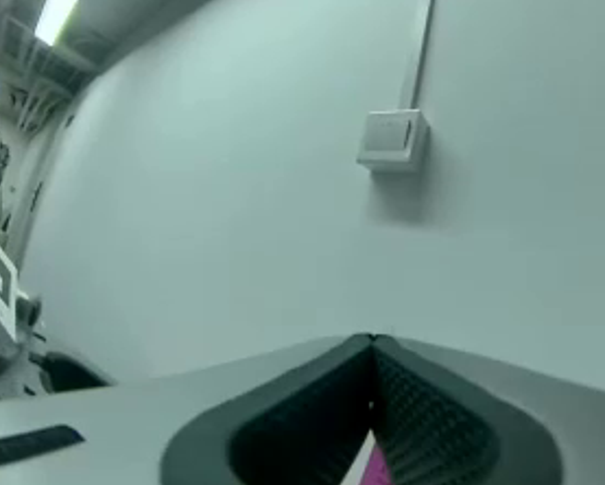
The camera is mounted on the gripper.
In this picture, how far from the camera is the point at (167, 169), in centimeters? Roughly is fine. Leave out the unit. 98
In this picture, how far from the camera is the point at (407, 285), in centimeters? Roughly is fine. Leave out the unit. 42
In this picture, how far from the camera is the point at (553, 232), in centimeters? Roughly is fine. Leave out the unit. 31
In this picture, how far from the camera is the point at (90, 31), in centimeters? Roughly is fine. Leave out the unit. 256
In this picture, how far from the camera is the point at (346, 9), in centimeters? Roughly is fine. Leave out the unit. 64
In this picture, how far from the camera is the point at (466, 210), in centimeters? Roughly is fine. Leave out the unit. 38
